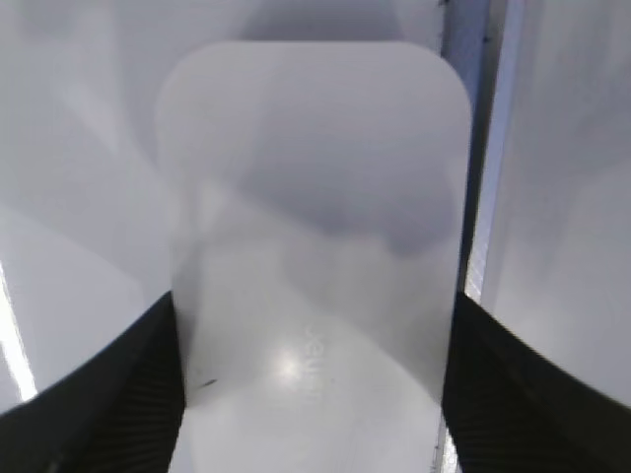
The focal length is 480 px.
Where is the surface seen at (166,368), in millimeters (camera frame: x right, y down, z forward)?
(-30, 30, 96)

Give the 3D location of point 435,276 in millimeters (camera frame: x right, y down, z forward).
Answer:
(25, 12, 102)

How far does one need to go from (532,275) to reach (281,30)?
109mm

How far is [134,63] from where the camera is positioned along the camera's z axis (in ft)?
0.393

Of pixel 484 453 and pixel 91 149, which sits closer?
pixel 484 453

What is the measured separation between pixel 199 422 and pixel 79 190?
69mm

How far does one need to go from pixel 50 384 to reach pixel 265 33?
129 mm

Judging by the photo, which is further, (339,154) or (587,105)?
(587,105)

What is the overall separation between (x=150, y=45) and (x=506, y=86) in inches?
3.65

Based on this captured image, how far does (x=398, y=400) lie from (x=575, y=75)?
0.322 feet

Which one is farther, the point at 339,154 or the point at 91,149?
the point at 91,149

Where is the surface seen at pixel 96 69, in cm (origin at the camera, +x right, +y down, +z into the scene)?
(-5.4, -3.7, 12.0)

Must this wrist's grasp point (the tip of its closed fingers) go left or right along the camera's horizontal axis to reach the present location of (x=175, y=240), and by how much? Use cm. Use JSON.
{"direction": "left", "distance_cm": 2.8}

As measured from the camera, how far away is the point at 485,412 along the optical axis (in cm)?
8.9

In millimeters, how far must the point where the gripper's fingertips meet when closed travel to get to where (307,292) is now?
22

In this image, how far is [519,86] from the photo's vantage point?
0.437ft

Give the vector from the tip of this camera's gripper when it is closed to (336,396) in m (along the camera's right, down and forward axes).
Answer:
(0.005, 0.015, -0.011)

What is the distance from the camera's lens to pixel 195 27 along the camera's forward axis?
0.117 metres

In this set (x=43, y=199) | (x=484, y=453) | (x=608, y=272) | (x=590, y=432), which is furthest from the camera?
(x=608, y=272)

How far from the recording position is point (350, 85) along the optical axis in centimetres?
9.1

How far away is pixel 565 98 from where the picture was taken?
0.135 metres

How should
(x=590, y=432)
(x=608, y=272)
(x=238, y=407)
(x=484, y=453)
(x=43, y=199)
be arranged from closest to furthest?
(x=590, y=432) → (x=484, y=453) → (x=238, y=407) → (x=43, y=199) → (x=608, y=272)

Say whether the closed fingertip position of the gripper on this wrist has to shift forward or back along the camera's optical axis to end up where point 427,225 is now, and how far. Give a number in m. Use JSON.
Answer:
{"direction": "back", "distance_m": 0.023}

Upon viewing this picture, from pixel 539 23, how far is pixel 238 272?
0.328 ft

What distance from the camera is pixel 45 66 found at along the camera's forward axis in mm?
119

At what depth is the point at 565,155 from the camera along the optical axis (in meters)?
0.142

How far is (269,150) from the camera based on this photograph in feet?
0.308
